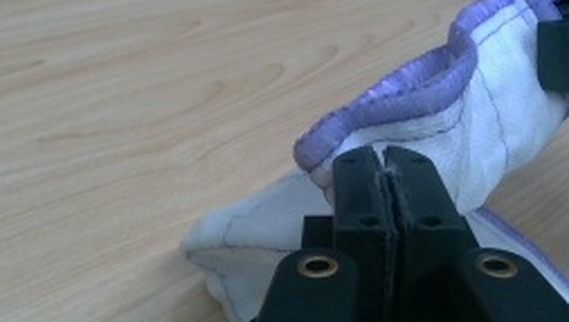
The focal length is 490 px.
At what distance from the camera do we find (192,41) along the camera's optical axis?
12.22 inches

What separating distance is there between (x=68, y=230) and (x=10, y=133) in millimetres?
65

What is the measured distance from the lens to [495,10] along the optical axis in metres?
0.154

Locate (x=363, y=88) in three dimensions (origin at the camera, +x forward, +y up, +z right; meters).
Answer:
(0.302, 0.045, 0.050)

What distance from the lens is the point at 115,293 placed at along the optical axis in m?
0.185

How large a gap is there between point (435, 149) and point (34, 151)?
0.185 m

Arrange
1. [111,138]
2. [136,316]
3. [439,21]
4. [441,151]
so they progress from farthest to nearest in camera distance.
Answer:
[439,21] → [111,138] → [136,316] → [441,151]

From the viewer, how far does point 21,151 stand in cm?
22.8

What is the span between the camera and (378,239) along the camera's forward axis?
7.7 centimetres

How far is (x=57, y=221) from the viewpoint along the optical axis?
20.4 centimetres

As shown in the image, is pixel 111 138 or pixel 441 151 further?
pixel 111 138

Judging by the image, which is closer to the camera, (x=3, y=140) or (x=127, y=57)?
(x=3, y=140)

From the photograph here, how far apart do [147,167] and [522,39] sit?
166 mm

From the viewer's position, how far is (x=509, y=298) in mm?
62

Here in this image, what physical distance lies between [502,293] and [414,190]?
27mm

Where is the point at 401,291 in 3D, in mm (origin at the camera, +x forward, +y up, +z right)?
(78, -21, 19)

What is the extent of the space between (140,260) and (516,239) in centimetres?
17.0

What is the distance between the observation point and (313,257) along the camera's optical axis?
0.074 metres

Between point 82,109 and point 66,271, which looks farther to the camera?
point 82,109

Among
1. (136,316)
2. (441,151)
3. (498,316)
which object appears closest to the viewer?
(498,316)

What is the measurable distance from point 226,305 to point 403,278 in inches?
4.69

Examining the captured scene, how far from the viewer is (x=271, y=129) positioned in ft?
0.860

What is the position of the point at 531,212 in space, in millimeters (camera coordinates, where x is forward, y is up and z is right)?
(246, -27, 131)
